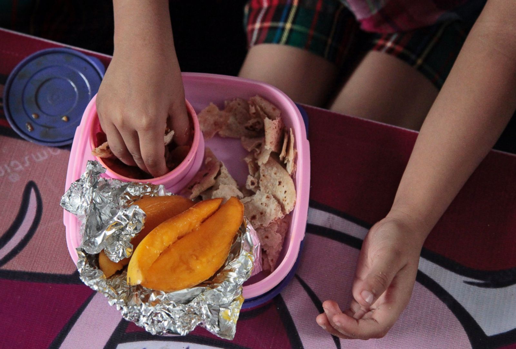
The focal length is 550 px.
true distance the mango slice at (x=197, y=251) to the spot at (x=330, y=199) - 0.13 m
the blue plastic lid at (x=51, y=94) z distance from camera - 0.45 m
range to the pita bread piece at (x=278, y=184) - 0.42 m
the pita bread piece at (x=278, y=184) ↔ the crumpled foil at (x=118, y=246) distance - 0.13 m
